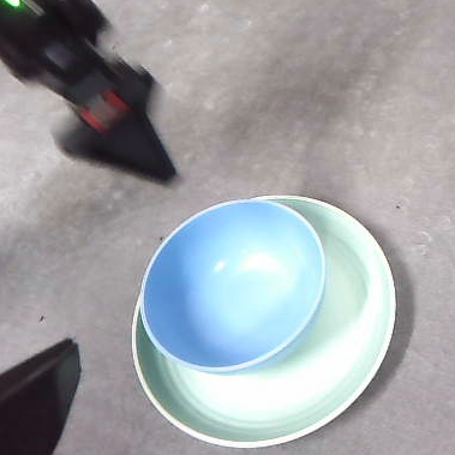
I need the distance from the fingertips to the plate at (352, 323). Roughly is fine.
285 mm
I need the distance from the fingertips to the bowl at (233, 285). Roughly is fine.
320 mm
